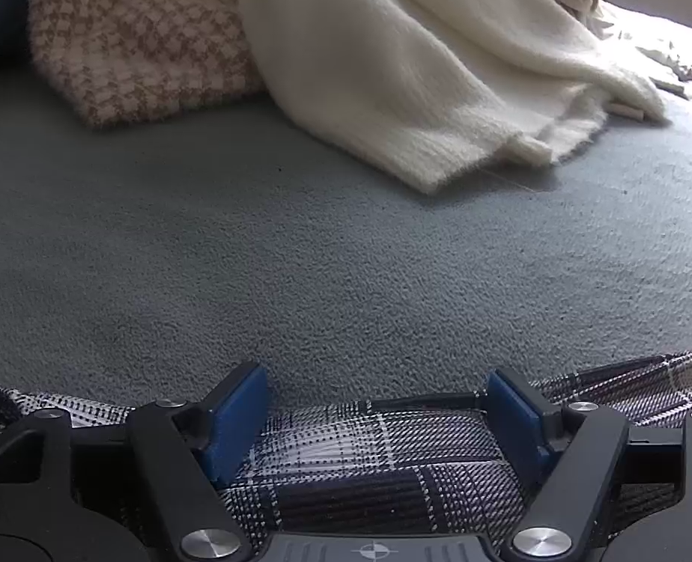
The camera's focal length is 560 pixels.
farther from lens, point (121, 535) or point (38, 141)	point (38, 141)
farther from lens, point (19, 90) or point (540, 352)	point (19, 90)
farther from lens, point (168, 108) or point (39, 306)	point (168, 108)
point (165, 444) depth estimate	8.5 centimetres
